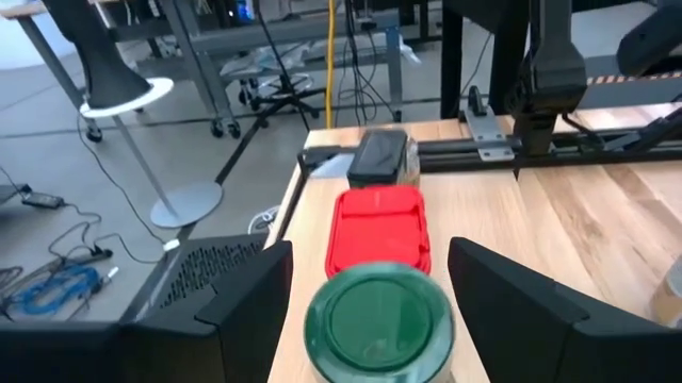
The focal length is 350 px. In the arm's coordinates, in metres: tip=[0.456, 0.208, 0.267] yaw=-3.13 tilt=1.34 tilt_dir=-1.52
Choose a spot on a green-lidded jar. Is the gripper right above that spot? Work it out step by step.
Green-lidded jar: at (379, 326)
Where the gripper would land: (378, 270)
Error right in the image ≈ -0.001 m
Error up in the image ≈ -0.016 m
Image right, in the arm's axes = (cos(yaw), sin(yaw)) = (cos(-3.13), sin(-3.13)) = (-1.000, -0.012)
Image up, in the arm's axes = (-sin(yaw), cos(yaw)) = (0.012, -1.000)
Move = error right × image right + error up × image up = -0.001 × (-1.000, -0.012) + (-0.016) × (0.012, -1.000) = (0.001, 0.016) m
Target = tip + move = (0.456, 0.208) + (0.001, 0.016) = (0.457, 0.224) m
Length of the move = √(0.001² + 0.016²) = 0.016 m
Lined up (within 0.02 m)? 0.016 < 0.02, so yes
